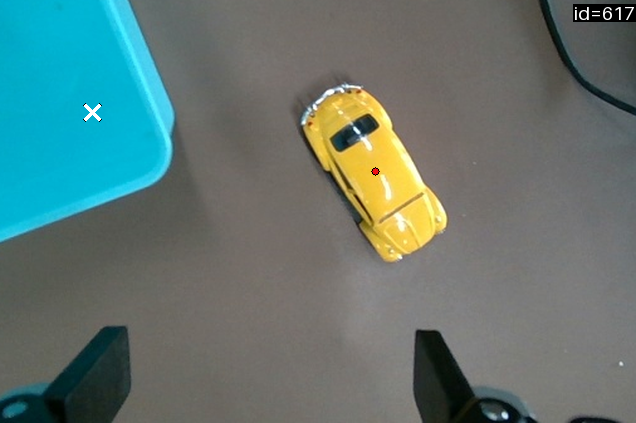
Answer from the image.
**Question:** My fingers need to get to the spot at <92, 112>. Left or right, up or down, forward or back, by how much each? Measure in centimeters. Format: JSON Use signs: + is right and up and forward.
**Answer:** {"right_cm": -10.5, "up_cm": 7.6, "forward_cm": 11.0}

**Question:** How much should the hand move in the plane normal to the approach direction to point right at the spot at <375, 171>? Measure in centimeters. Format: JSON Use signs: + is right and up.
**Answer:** {"right_cm": 4.7, "up_cm": 4.4}

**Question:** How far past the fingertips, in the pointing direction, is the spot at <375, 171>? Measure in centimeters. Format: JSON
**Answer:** {"value_cm": 10.0}

